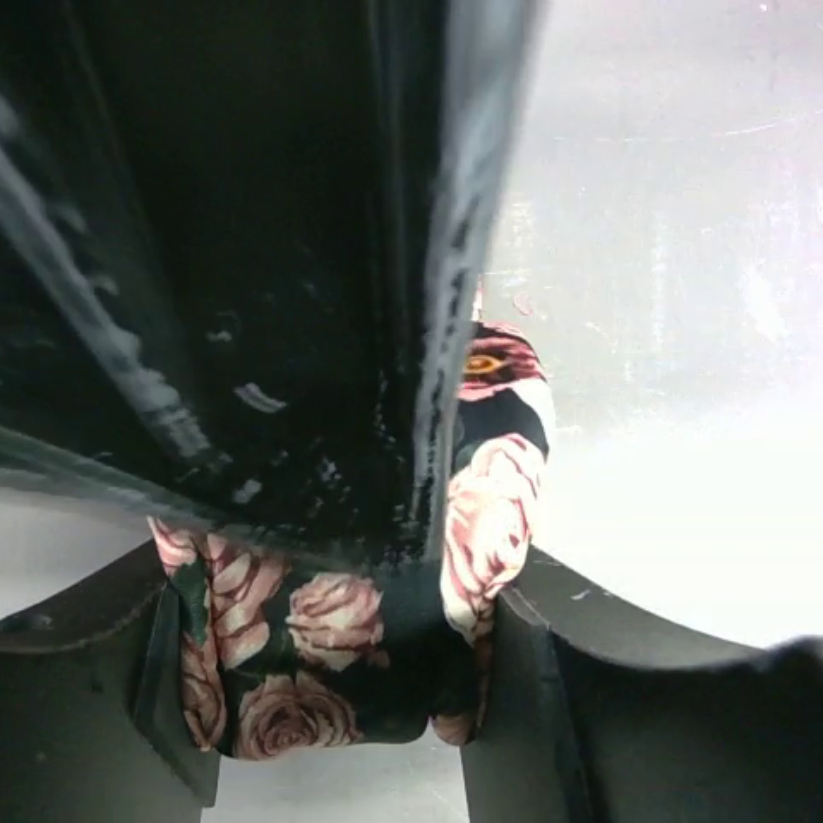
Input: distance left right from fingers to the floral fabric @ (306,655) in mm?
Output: left: 5
